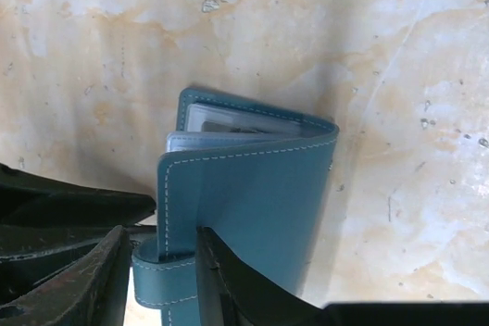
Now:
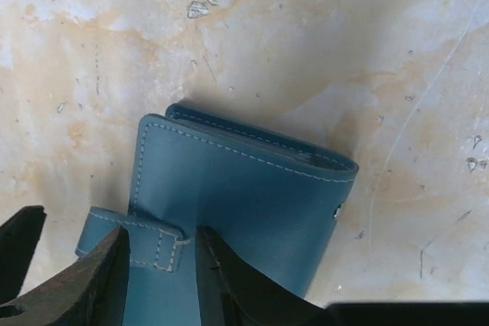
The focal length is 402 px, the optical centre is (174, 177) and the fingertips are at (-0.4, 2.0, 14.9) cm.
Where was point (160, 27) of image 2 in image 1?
[178, 20]
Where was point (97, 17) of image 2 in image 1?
[125, 12]
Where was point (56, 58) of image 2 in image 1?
[86, 47]
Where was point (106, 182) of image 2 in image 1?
[126, 156]
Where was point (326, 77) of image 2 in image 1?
[312, 58]
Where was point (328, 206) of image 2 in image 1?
[315, 170]
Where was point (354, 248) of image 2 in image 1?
[336, 199]
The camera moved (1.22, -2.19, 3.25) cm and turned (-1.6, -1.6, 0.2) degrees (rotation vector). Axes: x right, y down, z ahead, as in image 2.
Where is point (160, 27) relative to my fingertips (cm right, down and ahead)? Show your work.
In image 1: (178, 20)
Lens distortion: small
Without the rotation = (178, 20) rotated by (1.6, 1.6, -0.2) degrees = (189, 7)
Shift in x = 189 - 160 = 29 px
Pixels from centre = 189 - 174 = 15 px
Depth = (focal length × move right - pixels from centre × move ahead) / shift = (402 × 1.22 - 15 × 3.25) / 29 = (490.44 - 48.75) / 29 = 441.69 / 29 = 15.2 cm
Right of the camera = (x - centre x) × depth / focal length = (160 - 174) × 15.2 / 402 = -0.5 cm
Down from the camera = (y - centre y) × depth / focal length = (27 - 177) × 15.2 / 402 = -5.7 cm
From the fingertips = (right, down, depth) - fingertips = (-0.5, -5.7, 15.2) - (-0.4, 2.0, 14.9) = (-0.1, -7.7, 0.3) cm
Between the fingers? no
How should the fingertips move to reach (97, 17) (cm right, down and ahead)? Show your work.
In image 1: (125, 12)
Lens distortion: small
Without the rotation = (125, 12) rotated by (1.6, 1.6, -0.2) degrees = (135, -1)
Shift in x = 135 - 97 = 38 px
Pixels from centre = 135 - 174 = -39 px
Depth = (focal length × move right - pixels from centre × move ahead) / shift = (402 × 1.22 - (-39) × 3.25) / 38 = (490.44 - (-126.75)) / 38 = 617.19 / 38 = 16.2 cm
Right of the camera = (x - centre x) × depth / focal length = (97 - 174) × 16.2 / 402 = -3.1 cm
Down from the camera = (y - centre y) × depth / focal length = (17 - 177) × 16.2 / 402 = -6.4 cm
From the fingertips = (right, down, depth) - fingertips = (-3.1, -6.4, 16.2) - (-0.4, 2.0, 14.9) = (-2.7, -8.4, 1.3) cm
Between the fingers? no
